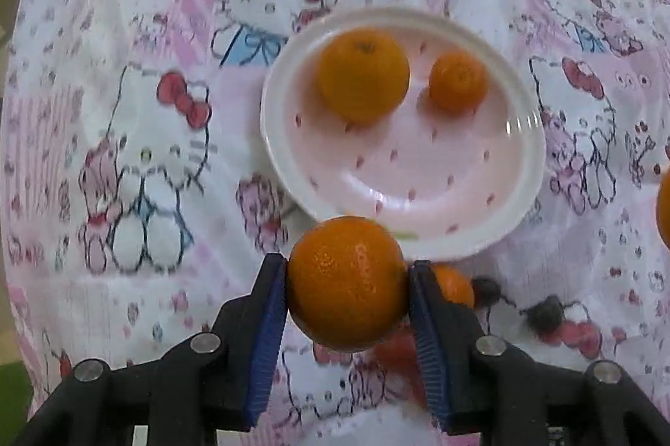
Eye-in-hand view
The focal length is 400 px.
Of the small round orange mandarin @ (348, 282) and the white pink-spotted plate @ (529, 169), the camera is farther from the white pink-spotted plate.
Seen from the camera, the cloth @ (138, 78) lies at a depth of 23.5 cm.
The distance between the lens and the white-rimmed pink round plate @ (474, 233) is 23.9 cm.
